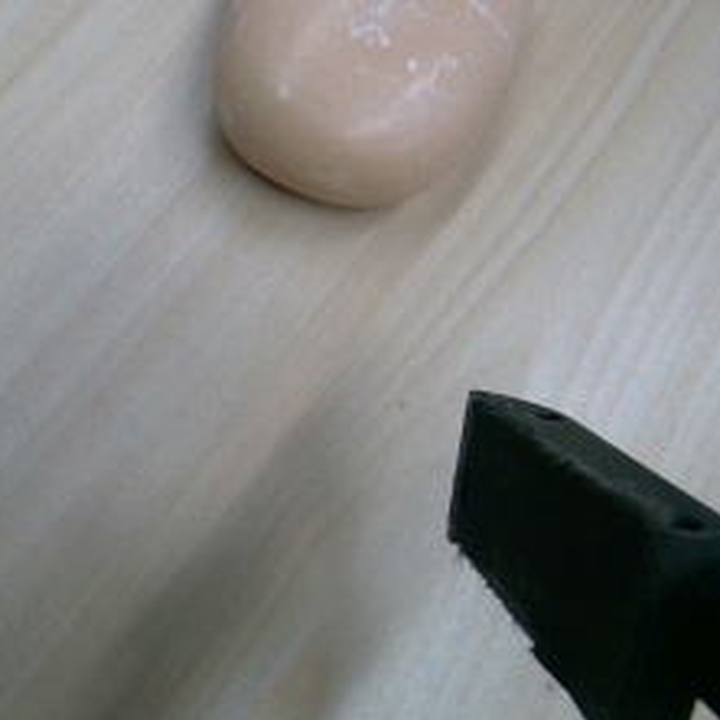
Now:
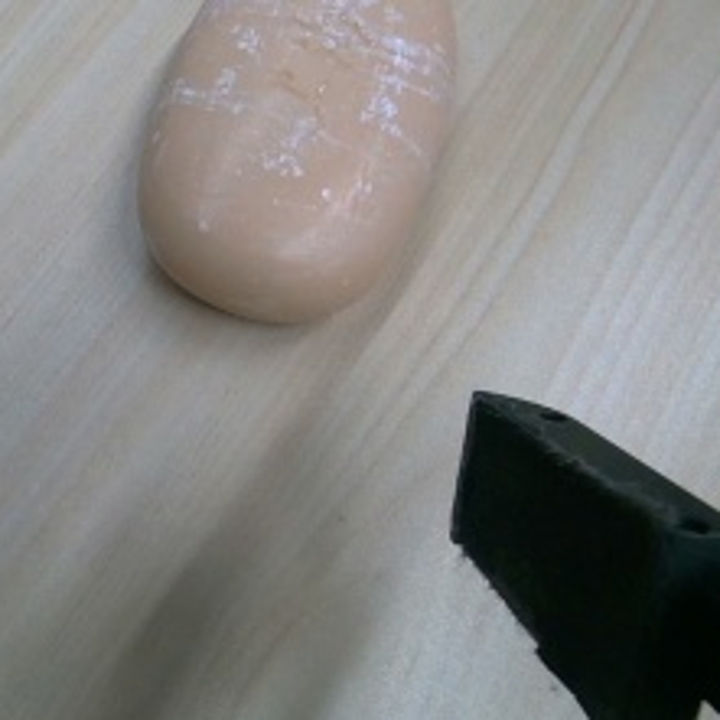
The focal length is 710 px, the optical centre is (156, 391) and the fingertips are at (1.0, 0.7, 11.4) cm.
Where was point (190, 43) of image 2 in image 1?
out of view
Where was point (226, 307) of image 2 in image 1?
[295, 185]
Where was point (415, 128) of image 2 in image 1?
[502, 10]
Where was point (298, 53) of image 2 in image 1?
out of view
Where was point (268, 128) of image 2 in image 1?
out of view
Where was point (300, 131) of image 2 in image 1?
[388, 1]
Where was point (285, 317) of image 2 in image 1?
[357, 196]
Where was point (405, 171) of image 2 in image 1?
[491, 51]
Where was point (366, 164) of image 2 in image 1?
[454, 39]
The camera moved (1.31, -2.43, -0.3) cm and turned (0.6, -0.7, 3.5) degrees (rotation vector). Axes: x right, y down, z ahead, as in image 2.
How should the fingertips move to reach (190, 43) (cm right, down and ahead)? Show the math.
Match in image 1: out of view, so can't triangulate
Estimated depth ≈ 14.5 cm
Right of the camera = (x - centre x) * depth / focal length = (190 - 156) * 14.5 / 710 = 0.7 cm
Down from the camera = (y - centre y) * depth / focal length = (43 - 391) * 14.5 / 710 = -7.1 cm
Offset = (right, down, depth) - fingertips = (0.7, -7.1, 14.5) - (1.0, 0.7, 11.4) = (-0.3, -7.8, 3.1) cm
Between the fingers? no
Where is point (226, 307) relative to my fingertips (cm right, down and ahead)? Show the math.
Match in image 1: (295, 185)
Lens distortion: small
With the camera's turn undone = (295, 185) rotated by (-0.6, 0.7, -3.5) degrees = (291, 184)
Shift in y = 184 - 307 = -123 px
Pixels from centre = 184 - 391 = -207 px
Depth = (focal length * move down - pixels from centre * move ahead) / shift = (710 * (-2.43) - (-207) * (-0.3)) / (-123) = (-1725.3 - 62.1) / (-123) = -1787.4 / (-123) = 14.5 cm
Right of the camera = (x - centre x) * depth / focal length = (226 - 156) * 14.5 / 710 = 1.4 cm
Down from the camera = (y - centre y) * depth / focal length = (307 - 391) * 14.5 / 710 = -1.7 cm
Offset = (right, down, depth) - fingertips = (1.4, -1.7, 14.5) - (1.0, 0.7, 11.4) = (0.4, -2.4, 3.1) cm
Between the fingers? no
